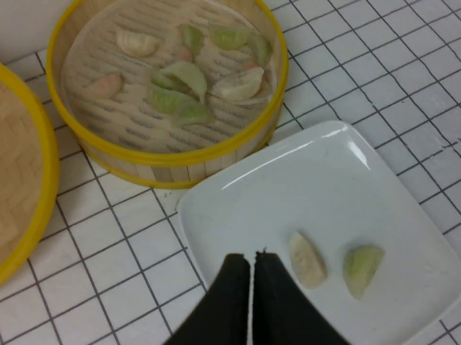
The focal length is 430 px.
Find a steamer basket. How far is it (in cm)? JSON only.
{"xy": [161, 156], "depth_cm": 41.6}
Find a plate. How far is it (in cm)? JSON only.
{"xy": [316, 187], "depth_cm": 48.1}
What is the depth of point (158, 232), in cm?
45.9
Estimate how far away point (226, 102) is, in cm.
48.7
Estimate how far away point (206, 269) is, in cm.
43.0
